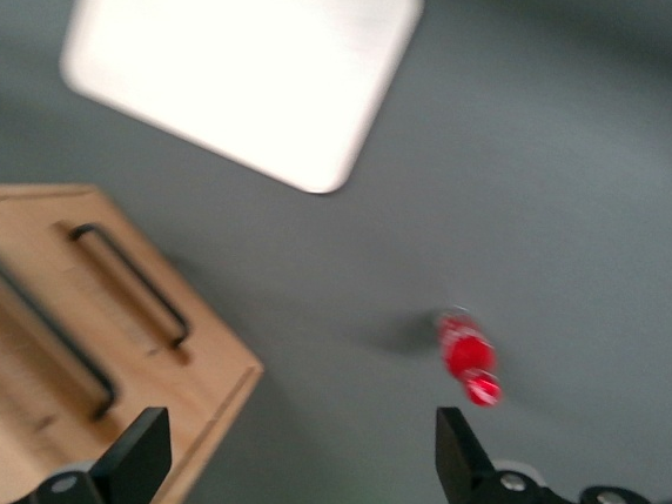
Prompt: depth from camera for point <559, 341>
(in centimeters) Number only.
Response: 58.0

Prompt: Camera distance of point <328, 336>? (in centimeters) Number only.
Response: 61.0

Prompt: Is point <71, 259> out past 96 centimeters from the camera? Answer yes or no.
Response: No.

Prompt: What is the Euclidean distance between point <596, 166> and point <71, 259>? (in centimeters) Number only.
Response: 59.2

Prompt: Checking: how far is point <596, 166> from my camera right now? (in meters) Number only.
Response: 0.541

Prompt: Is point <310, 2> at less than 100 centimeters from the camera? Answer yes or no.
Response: Yes.

